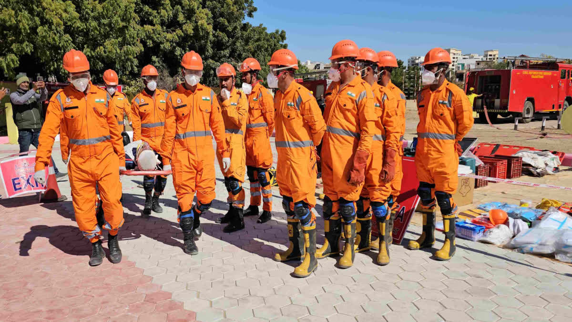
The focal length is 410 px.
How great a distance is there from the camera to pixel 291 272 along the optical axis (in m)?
4.38

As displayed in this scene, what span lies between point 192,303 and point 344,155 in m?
2.03

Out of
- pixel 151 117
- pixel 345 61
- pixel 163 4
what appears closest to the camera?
pixel 345 61

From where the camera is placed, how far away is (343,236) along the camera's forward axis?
544 cm

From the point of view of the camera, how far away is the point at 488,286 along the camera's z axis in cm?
397

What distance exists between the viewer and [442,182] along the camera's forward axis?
460cm

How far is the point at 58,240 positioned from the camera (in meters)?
5.51

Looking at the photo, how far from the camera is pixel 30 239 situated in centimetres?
550

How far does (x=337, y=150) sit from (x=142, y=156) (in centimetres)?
314

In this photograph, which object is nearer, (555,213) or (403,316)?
(403,316)

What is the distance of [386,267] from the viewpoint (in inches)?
177

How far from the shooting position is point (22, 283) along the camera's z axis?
417cm

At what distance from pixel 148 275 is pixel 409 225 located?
3597 mm

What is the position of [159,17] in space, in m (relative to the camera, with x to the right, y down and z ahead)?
(-7.57, -8.55, 24.81)

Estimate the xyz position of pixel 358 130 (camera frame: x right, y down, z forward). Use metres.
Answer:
(0.75, -0.31, 4.27)

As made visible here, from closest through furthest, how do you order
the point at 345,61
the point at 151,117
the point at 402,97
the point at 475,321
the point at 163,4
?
the point at 475,321 < the point at 345,61 < the point at 402,97 < the point at 151,117 < the point at 163,4

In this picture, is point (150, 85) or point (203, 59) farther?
point (203, 59)

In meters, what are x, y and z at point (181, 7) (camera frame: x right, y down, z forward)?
(-6.52, -9.61, 25.97)

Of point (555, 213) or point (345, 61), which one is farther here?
point (555, 213)

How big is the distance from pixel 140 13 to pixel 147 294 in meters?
24.5

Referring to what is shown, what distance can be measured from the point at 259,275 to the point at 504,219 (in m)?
3.39

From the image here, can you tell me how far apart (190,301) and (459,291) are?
2.50 metres

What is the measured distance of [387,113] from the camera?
4.54 m
